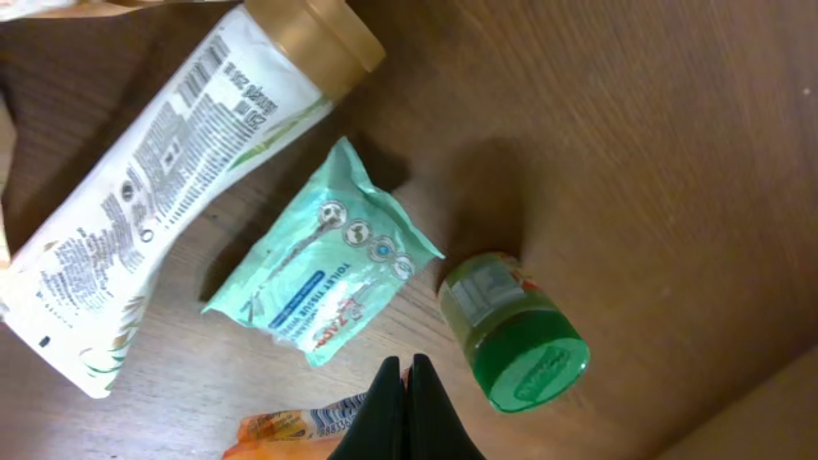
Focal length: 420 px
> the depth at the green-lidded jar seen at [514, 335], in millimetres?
231 millimetres
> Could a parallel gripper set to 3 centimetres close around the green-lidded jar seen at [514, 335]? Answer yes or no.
no
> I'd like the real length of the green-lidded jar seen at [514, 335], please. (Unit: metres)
0.103 metres
